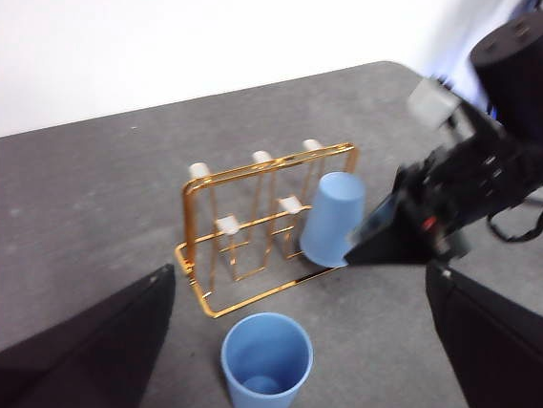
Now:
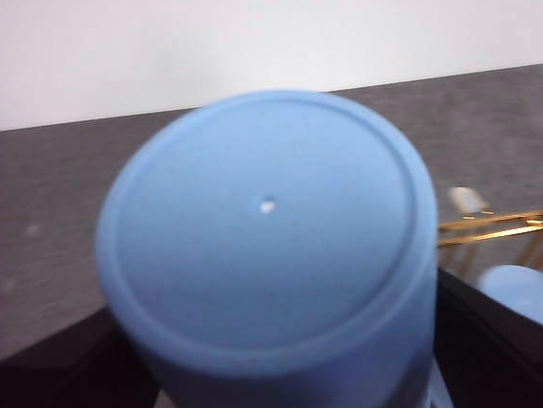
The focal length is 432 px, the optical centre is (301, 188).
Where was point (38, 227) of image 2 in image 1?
[12, 210]
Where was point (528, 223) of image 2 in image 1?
[339, 150]
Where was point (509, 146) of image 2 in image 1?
[347, 121]
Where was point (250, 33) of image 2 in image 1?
[153, 53]
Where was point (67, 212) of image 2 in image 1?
[31, 197]
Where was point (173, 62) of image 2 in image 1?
[94, 78]
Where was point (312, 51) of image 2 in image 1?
[202, 63]
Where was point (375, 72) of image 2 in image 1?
[250, 76]
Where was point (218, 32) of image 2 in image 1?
[128, 53]
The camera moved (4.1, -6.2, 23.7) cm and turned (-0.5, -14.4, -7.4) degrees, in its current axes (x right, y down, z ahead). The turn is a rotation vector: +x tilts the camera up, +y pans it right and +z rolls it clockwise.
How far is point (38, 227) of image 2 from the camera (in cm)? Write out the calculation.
Same point in image 1: (12, 210)
Lens distortion: small
Without the rotation = (12, 210) rotated by (0.5, 14.4, 7.4) degrees = (149, 177)
Parallax in x = 149 − 38 = 111 px
Pixels from centre = 149 − 301 = -152 px
Depth = (focal length × move right − pixels from centre × move ahead) ÷ parallax = (432 × 4.1 − (-152) × 23.7) ÷ 111 = (1771.2 − (-3602.4)) ÷ 111 = 5373.6 ÷ 111 = 48.4 cm
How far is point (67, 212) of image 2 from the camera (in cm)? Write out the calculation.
Same point in image 1: (31, 197)
Lens distortion: small
Without the rotation = (31, 197) rotated by (0.5, 14.4, 7.4) degrees = (165, 168)
Parallax in x = 165 − 67 = 98 px
Pixels from centre = 165 − 301 = -136 px
Depth = (focal length × move right − pixels from centre × move ahead) ÷ parallax = (432 × 4.1 − (-136) × 23.7) ÷ 98 = (1771.2 − (-3223.2)) ÷ 98 = 4994.4 ÷ 98 = 51.0 cm
